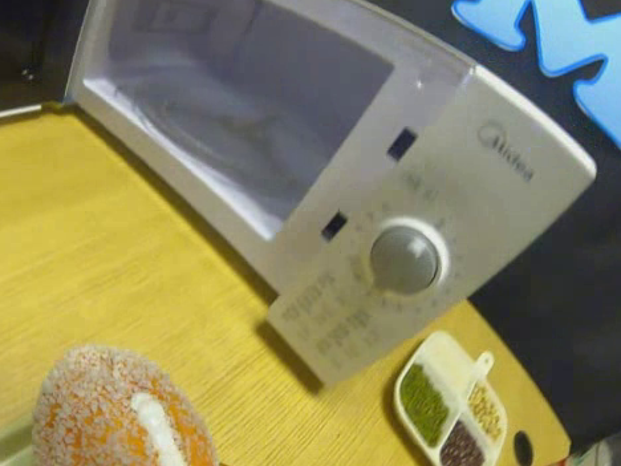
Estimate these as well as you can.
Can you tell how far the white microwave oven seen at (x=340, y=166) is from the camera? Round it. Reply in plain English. Roughly 26 centimetres from the viewpoint.
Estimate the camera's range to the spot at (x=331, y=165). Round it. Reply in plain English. That's 27 centimetres.
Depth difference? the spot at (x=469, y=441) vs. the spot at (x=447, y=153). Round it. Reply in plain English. Around 9 centimetres, I think.
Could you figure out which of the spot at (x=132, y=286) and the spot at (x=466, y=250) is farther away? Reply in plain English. The spot at (x=132, y=286) is deeper.
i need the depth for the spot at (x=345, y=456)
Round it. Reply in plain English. About 24 centimetres from the camera.
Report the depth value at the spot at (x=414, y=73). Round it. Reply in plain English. Roughly 22 centimetres from the viewpoint.
